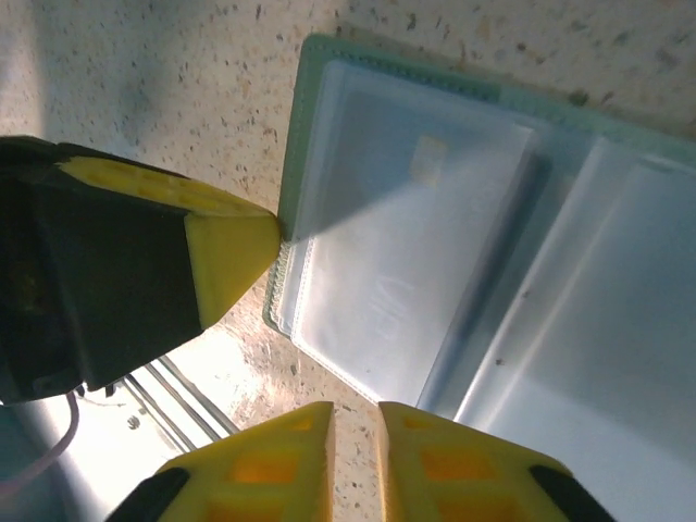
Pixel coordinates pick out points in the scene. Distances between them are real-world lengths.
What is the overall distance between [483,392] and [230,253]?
0.261ft

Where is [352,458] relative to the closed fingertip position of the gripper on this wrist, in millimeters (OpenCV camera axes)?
(0, 42, 75)

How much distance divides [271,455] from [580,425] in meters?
0.074

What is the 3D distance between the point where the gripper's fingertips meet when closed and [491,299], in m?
0.044

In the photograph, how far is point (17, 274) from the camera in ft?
0.333

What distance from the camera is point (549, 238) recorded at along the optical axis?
0.304 ft

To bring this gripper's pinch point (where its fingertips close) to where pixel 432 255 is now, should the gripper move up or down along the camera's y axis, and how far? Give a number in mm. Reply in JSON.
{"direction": "up", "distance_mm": 37}

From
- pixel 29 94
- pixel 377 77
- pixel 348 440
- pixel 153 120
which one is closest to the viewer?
pixel 377 77

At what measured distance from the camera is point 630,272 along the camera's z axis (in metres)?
0.085

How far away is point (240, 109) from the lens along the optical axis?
155 millimetres

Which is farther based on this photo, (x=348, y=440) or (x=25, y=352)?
(x=348, y=440)

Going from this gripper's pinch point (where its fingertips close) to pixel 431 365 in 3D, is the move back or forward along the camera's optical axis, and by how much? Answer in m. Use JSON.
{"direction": "forward", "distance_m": 0.028}

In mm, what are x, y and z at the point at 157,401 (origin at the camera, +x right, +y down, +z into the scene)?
(-126, 89, 277)

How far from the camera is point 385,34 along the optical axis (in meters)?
0.113

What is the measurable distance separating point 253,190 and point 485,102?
9.6 centimetres

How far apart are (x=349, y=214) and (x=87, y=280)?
70mm

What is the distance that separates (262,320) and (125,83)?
0.430 ft

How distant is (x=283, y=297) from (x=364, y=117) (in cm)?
7.5

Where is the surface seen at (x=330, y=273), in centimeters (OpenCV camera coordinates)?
(-0.6, 0.3, 13.5)

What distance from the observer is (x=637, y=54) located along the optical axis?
0.082m

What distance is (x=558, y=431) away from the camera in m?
0.103

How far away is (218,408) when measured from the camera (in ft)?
0.742

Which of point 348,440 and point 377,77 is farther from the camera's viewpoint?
point 348,440

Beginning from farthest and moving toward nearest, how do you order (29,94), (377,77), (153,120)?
(29,94) > (153,120) > (377,77)

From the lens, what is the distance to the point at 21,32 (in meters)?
0.258

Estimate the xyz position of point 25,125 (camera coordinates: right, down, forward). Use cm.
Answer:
(-22.6, -9.8, 29.4)

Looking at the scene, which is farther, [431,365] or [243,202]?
[243,202]
